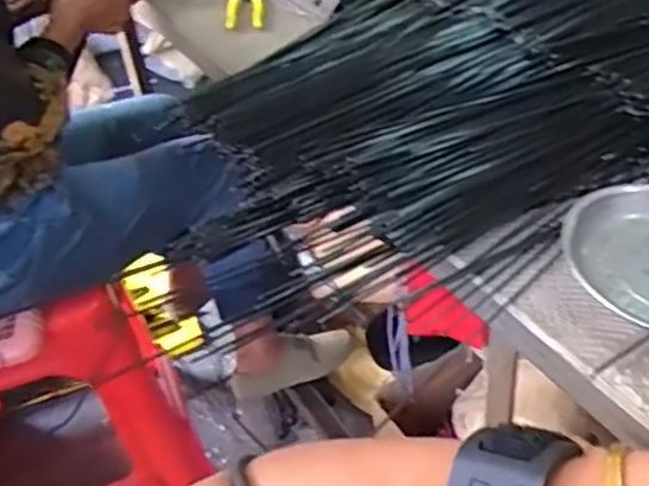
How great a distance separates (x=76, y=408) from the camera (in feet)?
5.072

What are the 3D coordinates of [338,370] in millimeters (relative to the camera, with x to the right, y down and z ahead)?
(33, 250, 1411)

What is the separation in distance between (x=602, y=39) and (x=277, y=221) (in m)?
0.398

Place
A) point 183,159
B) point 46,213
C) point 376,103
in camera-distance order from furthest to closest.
point 183,159 > point 46,213 > point 376,103

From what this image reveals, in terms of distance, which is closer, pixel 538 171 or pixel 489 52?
pixel 538 171

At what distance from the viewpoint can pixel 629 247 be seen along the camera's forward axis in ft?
1.819

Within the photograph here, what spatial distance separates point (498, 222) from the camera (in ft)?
1.944

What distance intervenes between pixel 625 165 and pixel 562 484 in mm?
509

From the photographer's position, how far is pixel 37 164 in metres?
1.017

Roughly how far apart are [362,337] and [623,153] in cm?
90.6

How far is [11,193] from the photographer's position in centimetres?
100.9

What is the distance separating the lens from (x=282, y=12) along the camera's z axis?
1074 millimetres

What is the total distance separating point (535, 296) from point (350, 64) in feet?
1.140

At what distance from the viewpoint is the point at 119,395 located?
157.8cm

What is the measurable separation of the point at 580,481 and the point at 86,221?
0.926 m

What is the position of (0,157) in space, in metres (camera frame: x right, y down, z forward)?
(-0.385, -0.106, 0.951)

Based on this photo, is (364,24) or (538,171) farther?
(364,24)

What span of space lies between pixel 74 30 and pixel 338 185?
620 millimetres

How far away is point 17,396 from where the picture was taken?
5.140 ft

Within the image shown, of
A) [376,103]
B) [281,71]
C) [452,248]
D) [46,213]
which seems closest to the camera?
[452,248]

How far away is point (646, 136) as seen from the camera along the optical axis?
26.80 inches

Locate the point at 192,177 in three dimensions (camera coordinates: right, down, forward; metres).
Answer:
(-0.198, -0.104, 1.163)
